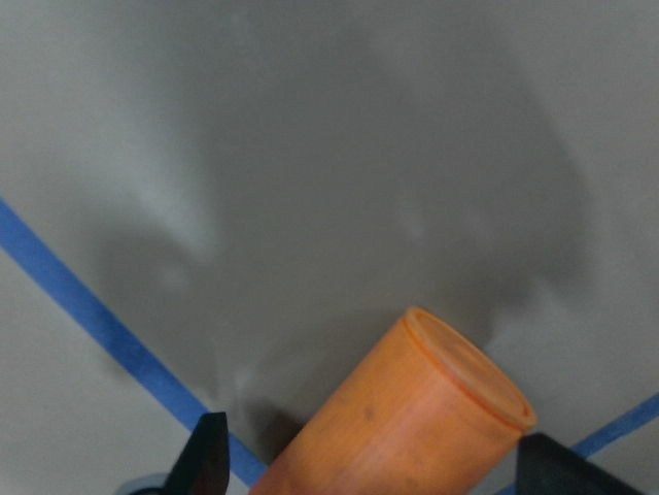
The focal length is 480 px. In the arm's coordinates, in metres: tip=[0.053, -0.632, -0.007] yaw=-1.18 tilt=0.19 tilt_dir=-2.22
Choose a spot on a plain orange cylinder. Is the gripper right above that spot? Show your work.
Plain orange cylinder: pixel (426, 415)
Going straight down, the gripper lands at: (368, 416)
Error right in the picture ≈ 0.007 m
Error up in the picture ≈ 0.028 m
Picture right, in the arm's axes = (cos(yaw), sin(yaw)) = (cos(-1.18), sin(-1.18)) = (0.381, -0.925)
Picture up, in the arm's axes = (-sin(yaw), cos(yaw)) = (0.925, 0.381)
Move = error right · picture right + error up · picture up = 0.007 · (0.381, -0.925) + 0.028 · (0.925, 0.381) = (0.029, 0.004) m
Target = tip + move = (0.053, -0.632) + (0.029, 0.004) = (0.082, -0.628) m
Length of the move = √(0.029² + 0.004²) = 0.029 m
Lined up (within 0.02 m)? 0.029 ≥ 0.02, so no
